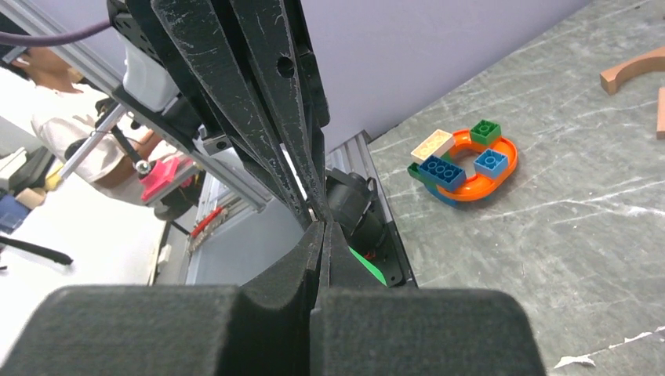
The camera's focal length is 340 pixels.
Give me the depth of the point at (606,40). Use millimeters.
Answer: 539 mm.
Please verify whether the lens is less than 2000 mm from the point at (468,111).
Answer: yes
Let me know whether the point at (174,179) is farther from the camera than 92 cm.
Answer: yes
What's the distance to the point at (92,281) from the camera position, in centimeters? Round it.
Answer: The point at (92,281) sits about 227 cm away.
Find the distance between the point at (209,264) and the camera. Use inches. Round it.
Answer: The depth is 32 in.
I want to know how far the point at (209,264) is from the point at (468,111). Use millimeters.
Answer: They're about 661 mm apart.
